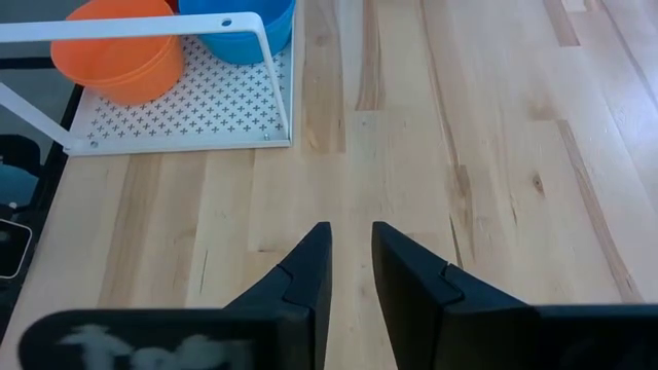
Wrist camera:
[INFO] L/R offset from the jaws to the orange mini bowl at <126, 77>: Left by 0.192 meters
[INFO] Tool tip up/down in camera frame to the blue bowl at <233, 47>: Up
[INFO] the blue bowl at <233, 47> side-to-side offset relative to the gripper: Left by 0.105 meters
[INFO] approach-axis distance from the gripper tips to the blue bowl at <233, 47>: 0.267 meters
